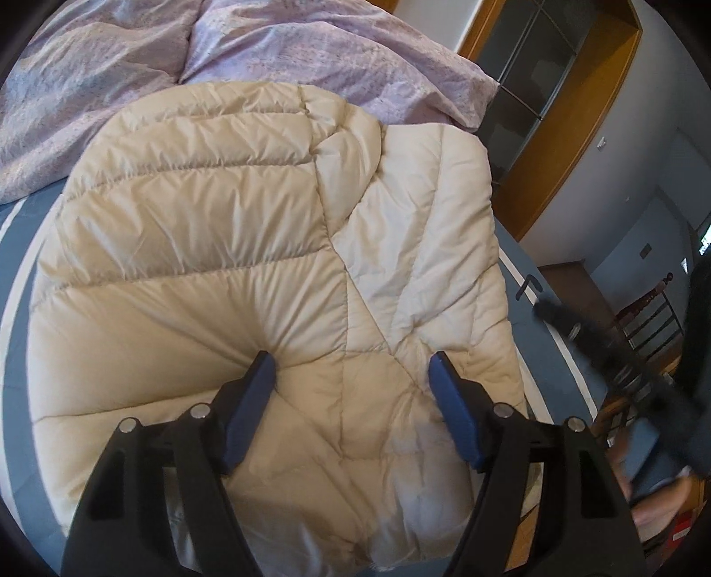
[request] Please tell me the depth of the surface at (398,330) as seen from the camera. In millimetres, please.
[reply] 121 mm
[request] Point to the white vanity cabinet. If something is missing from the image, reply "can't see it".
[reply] can't see it
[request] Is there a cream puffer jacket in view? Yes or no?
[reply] Yes
